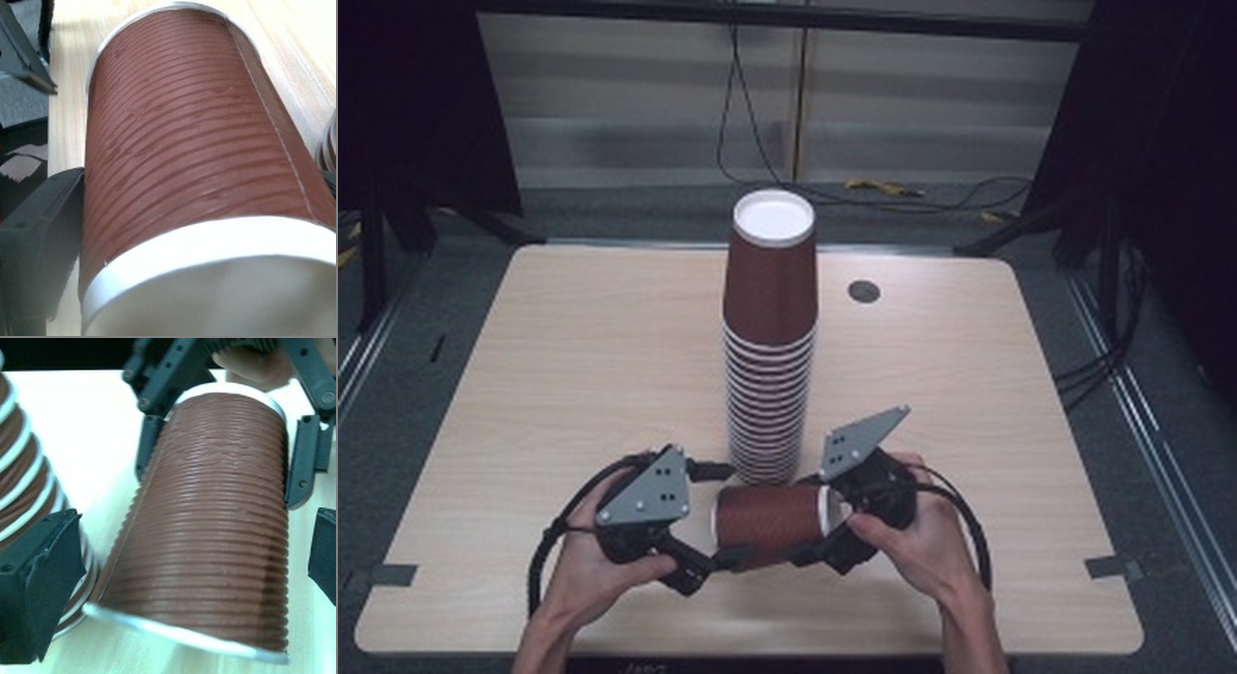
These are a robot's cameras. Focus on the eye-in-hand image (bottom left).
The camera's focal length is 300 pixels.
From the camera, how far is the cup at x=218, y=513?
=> 4.4in
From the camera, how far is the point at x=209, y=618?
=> 3.7in
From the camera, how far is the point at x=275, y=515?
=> 4.7in
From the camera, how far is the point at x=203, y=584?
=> 3.9in
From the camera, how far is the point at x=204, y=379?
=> 6.7in
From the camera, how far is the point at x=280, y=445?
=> 5.3in
